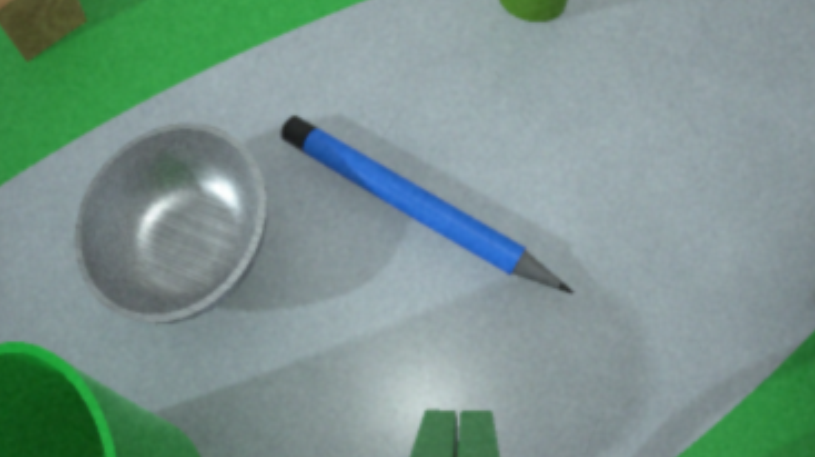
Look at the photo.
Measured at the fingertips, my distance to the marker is 0.124 metres.
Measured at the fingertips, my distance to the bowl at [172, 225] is 0.171 metres.
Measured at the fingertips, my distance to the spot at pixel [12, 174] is 0.272 metres.
